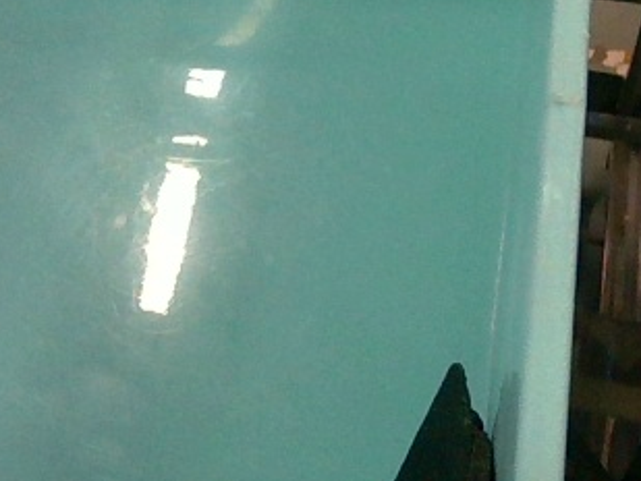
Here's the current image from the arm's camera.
**How much distance separates the camera from the point at (50, 220), in cm? A rough figure will do.**
20 centimeters.

**Who's farther from the camera here, the point at (28, 125) or the point at (395, 283)?**
The point at (28, 125).

**With the point at (374, 374) as zero, what's the depth of the point at (63, 110), in cm? A rough figure will do.**
3 centimeters.

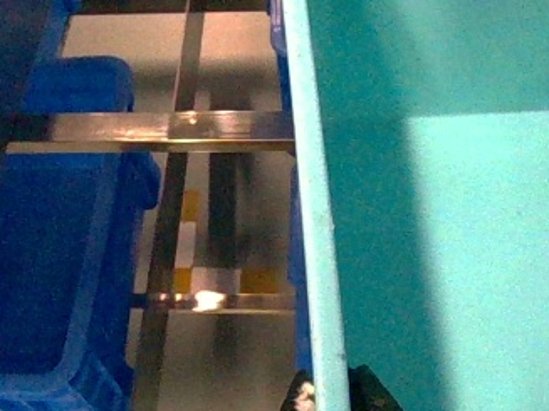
**How much distance separates the camera from the point at (121, 312), in cm? A rough figure will do.**
57 centimeters.

**Who's farther from the camera here, the point at (415, 301) or the point at (7, 138)?**
The point at (7, 138).

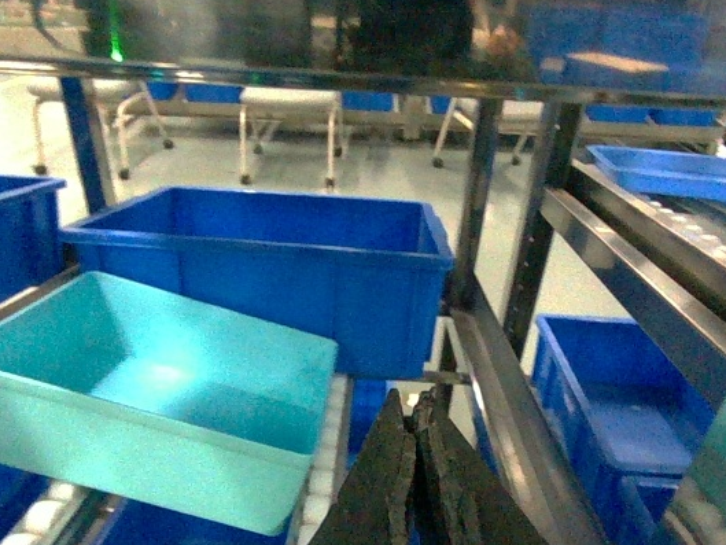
**How much distance separates the camera from the point at (474, 170), in cm? A rough figure will do.**
92 centimeters.

**Who's farther from the camera here, the point at (81, 397) or the point at (32, 264)?**
The point at (32, 264).

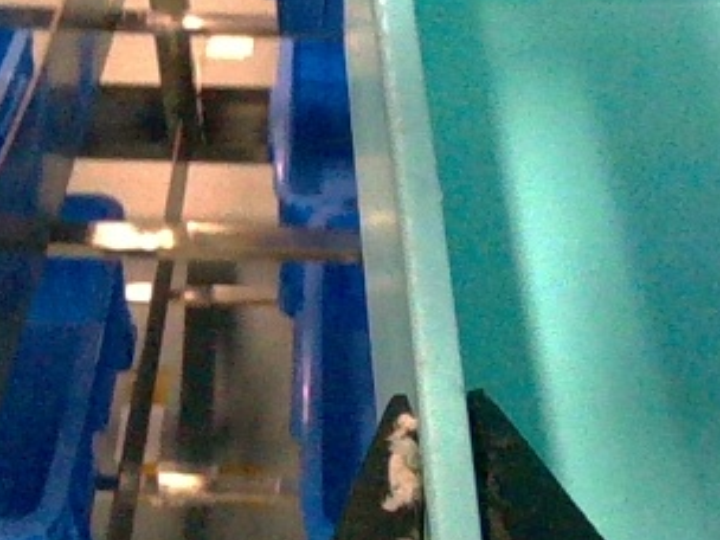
**How much distance separates the camera from the point at (510, 98), in cm? A rough figure will do.**
21 centimeters.

**Who's farther from the camera here, the point at (579, 297) or the point at (20, 157)?**
The point at (20, 157).

